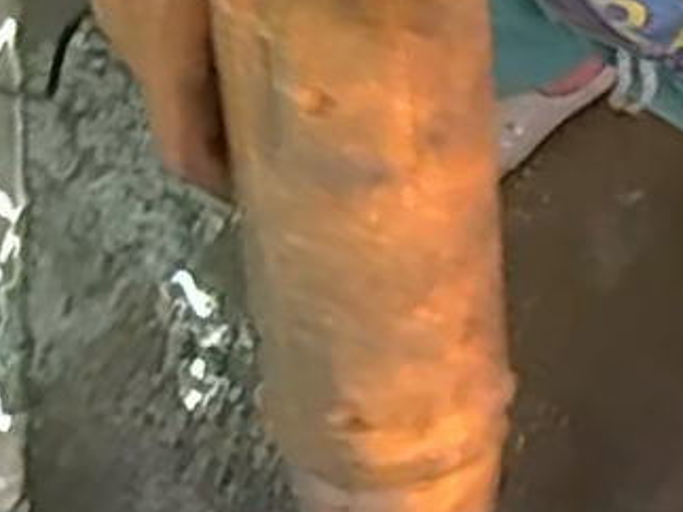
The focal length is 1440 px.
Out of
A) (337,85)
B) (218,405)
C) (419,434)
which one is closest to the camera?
(337,85)

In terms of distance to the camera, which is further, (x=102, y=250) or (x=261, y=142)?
(x=102, y=250)

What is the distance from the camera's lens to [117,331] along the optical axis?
150.8 centimetres

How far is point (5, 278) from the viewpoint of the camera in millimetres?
1530

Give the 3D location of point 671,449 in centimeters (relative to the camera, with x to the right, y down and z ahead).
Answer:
(33.7, 19.9, 145.3)

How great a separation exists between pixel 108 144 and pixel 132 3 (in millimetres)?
1136

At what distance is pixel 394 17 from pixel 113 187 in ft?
3.967

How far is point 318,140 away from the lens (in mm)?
357

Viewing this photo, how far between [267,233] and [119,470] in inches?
45.67

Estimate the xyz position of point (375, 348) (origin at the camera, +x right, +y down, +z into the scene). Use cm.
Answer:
(0.9, 2.4, 38.4)

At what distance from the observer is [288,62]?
1.153ft

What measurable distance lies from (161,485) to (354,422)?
3.675 ft

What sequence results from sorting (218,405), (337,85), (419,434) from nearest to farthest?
(337,85) → (419,434) → (218,405)

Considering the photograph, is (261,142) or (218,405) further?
(218,405)

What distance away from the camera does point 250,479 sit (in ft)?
4.828

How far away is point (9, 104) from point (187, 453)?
40.7 centimetres

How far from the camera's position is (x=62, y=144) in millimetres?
1535

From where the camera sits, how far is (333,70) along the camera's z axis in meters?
0.350

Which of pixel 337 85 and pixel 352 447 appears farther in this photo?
pixel 352 447

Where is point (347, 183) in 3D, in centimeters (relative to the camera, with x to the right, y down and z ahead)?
(0.2, -1.8, 36.0)

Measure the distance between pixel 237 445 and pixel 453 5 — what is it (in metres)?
1.158

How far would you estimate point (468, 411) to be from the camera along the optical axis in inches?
15.71

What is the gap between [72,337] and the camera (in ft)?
4.981
